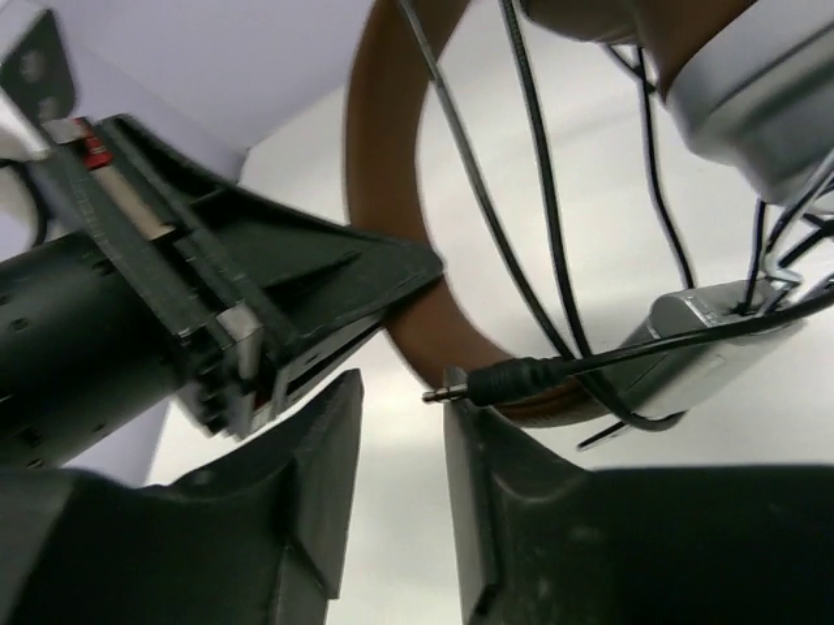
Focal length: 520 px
Along the gripper's axis, how far is the brown headband ahead of the jaws?
A. 1.0 in B. 1.5 in
A
What's the sideways correction so the jaws line up with the brown headband?
Right: 0.4 in.
